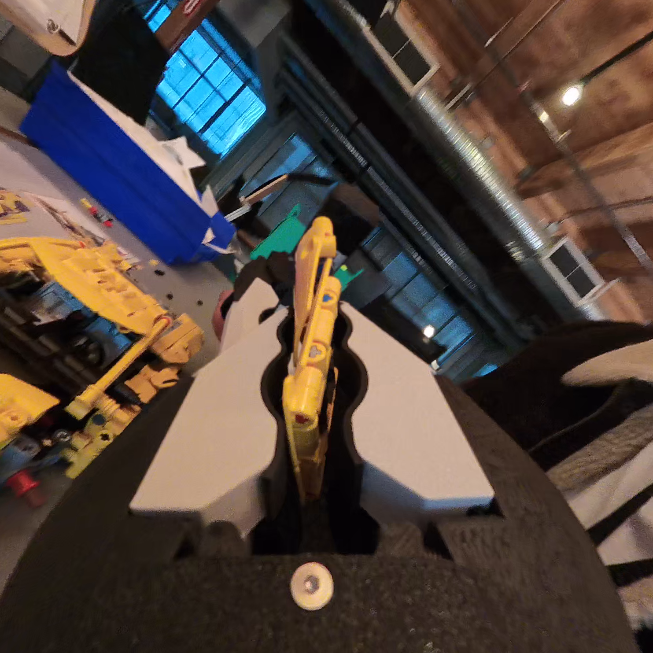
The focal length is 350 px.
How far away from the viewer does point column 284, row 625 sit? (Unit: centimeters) Approximately 4.4 centimeters
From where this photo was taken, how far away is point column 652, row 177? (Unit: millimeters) Approximately 2959 millimeters
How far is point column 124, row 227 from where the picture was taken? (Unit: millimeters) Approximately 527 millimeters
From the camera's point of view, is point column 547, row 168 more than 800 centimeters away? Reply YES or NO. NO
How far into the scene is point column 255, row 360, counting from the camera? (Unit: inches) Approximately 3.9 inches
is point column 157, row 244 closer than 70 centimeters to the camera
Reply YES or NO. YES
